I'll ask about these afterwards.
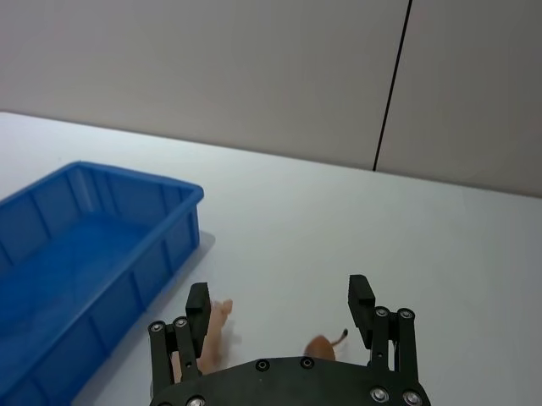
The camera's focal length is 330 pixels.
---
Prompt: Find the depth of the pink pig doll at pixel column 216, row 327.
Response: 10.3 inches.

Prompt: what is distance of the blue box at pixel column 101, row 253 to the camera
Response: 14.5 inches.

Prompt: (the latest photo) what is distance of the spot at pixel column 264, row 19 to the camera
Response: 18.7 inches.

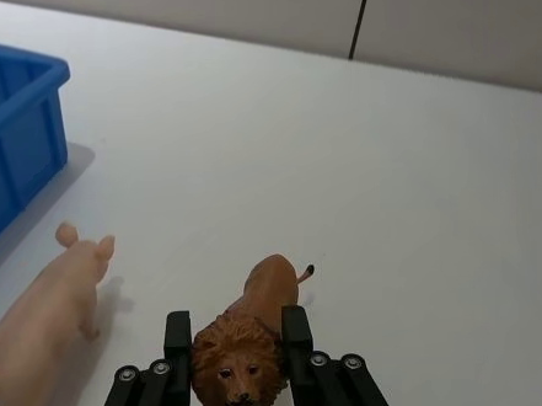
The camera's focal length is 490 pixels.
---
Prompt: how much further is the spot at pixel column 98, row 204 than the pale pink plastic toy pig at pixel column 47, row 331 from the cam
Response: 4.9 inches.

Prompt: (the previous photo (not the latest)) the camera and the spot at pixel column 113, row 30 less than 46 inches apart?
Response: Yes.

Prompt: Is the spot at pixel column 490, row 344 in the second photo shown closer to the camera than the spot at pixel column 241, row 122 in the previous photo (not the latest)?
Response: Yes.

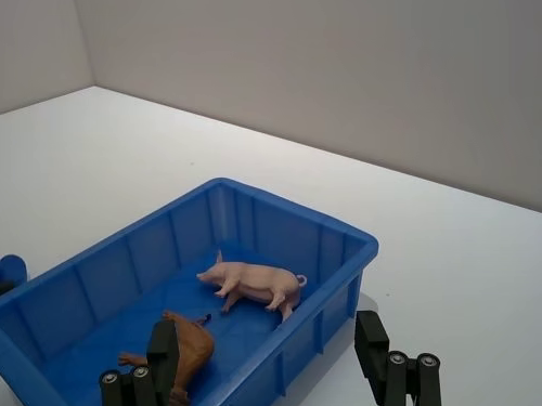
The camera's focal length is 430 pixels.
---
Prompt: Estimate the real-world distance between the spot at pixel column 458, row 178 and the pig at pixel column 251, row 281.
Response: 12.5 inches.

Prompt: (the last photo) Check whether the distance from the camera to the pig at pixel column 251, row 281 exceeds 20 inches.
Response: No.

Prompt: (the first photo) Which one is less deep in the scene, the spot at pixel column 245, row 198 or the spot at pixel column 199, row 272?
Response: The spot at pixel column 199, row 272.

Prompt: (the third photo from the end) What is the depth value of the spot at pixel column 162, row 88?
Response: 23.2 inches.

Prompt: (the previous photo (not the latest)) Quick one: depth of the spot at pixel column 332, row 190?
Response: 13.8 inches.

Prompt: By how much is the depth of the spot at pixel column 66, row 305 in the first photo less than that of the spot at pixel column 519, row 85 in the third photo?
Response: 5.3 inches.

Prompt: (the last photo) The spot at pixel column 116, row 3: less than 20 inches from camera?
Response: No.

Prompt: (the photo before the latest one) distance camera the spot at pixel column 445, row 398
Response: 9.4 inches.

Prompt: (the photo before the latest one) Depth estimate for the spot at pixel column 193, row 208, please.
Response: 12.5 inches.

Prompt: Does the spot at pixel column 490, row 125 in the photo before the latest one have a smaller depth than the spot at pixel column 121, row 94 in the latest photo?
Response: Yes.

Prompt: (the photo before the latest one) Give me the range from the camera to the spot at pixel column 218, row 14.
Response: 20.2 inches.

